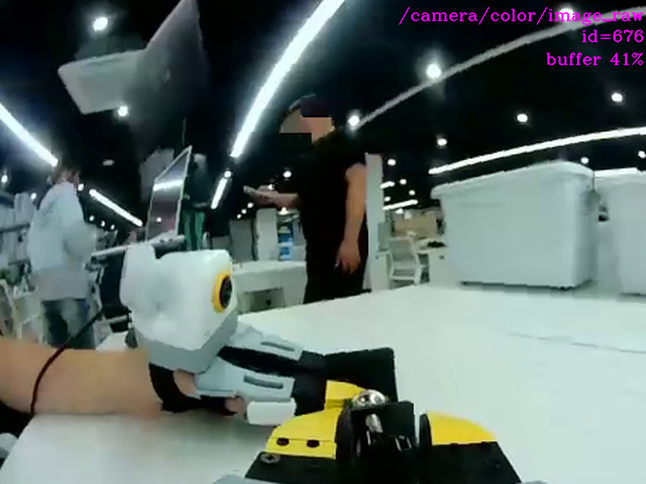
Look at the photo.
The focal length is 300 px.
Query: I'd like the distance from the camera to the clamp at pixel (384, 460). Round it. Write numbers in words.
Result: nine centimetres
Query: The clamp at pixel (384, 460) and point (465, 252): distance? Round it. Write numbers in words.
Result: seventy-two centimetres
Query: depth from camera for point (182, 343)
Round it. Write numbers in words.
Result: sixteen centimetres
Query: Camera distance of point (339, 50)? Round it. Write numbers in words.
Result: two hundred seventy-seven centimetres
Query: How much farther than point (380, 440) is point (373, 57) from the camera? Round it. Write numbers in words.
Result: two hundred seventy-six centimetres
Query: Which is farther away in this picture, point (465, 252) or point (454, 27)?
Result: point (454, 27)
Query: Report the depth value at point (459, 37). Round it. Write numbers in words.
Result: two hundred thirty centimetres
